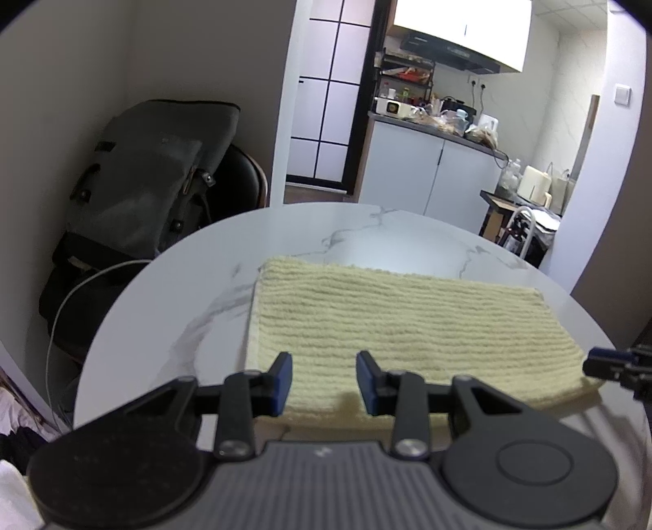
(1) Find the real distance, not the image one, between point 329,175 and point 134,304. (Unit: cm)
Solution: ~247.7 cm
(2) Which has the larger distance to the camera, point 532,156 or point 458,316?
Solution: point 532,156
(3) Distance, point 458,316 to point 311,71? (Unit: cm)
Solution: ~242.1 cm
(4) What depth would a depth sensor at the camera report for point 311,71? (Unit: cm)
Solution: ~192.9 cm
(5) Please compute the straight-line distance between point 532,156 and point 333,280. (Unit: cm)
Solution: ~274.7 cm
